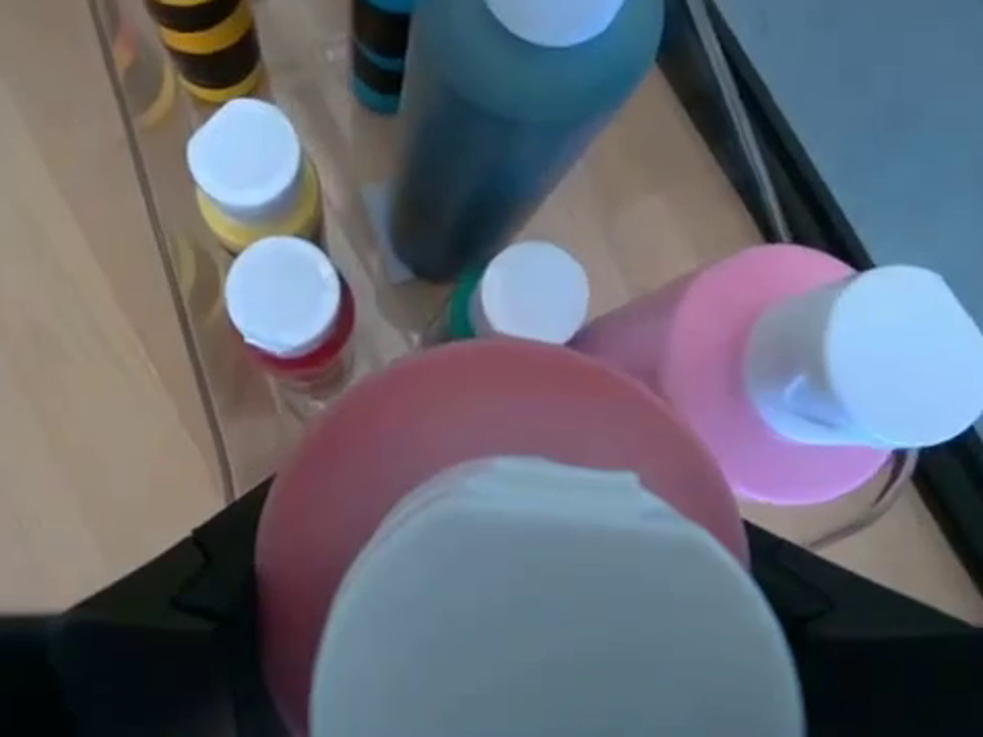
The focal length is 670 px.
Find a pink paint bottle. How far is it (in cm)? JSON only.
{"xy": [818, 362], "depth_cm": 10.0}
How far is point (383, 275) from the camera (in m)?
0.264
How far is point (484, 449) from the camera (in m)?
0.068
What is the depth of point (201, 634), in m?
0.054
